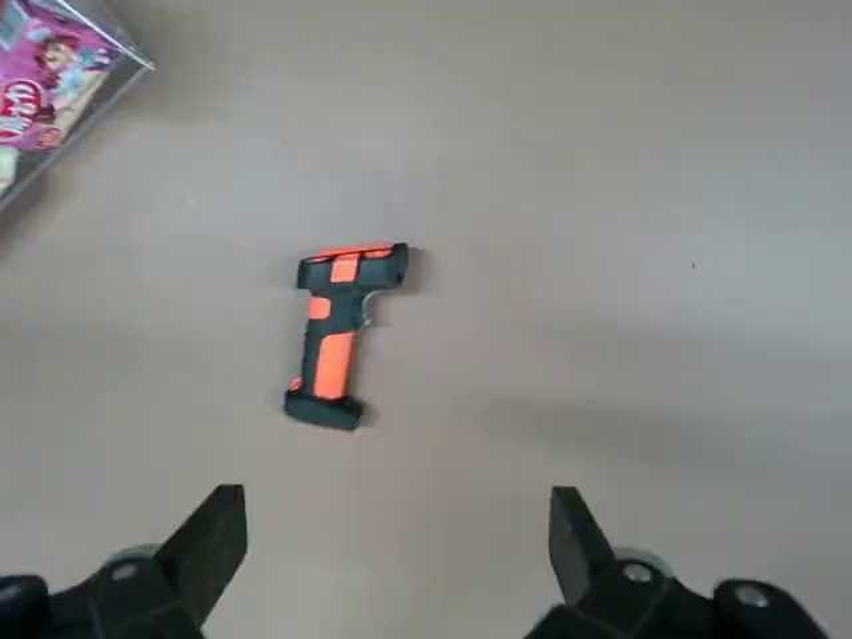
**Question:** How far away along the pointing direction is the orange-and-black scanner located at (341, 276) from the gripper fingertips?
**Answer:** 315 millimeters

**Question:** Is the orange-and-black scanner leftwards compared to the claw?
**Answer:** Yes

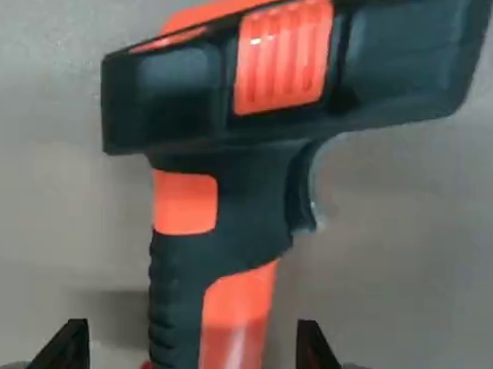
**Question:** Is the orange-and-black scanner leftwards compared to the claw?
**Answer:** No

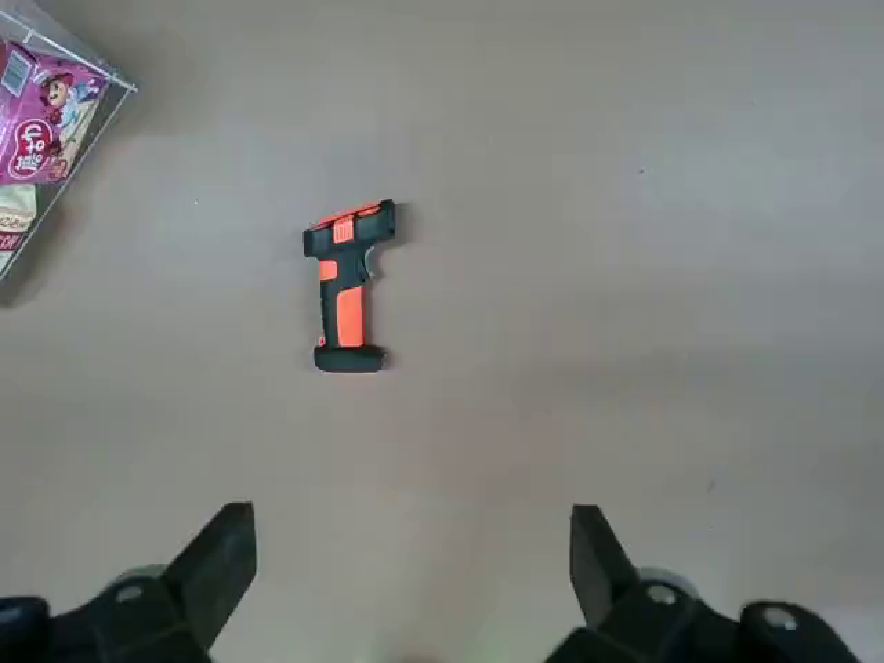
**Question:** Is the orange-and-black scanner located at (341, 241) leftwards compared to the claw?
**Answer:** Yes

